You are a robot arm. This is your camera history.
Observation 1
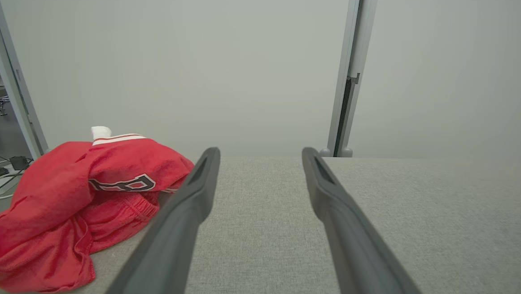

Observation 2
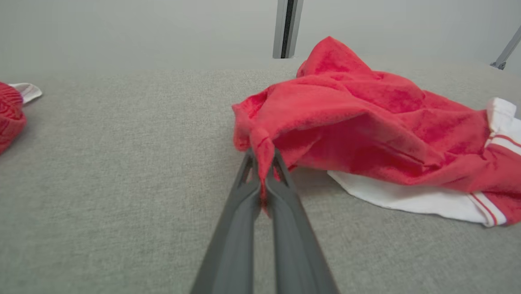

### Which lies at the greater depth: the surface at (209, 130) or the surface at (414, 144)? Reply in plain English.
The surface at (209, 130) is the farther one.

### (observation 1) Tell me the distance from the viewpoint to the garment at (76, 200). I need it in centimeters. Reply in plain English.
It's roughly 22.5 centimetres from the lens.

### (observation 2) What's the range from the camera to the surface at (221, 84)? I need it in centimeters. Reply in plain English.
Roughly 28.5 centimetres.

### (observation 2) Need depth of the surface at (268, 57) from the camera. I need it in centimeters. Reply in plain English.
The camera is 67.1 centimetres from the surface at (268, 57).

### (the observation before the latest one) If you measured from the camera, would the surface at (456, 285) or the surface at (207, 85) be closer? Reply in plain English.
The surface at (456, 285) is nearer.

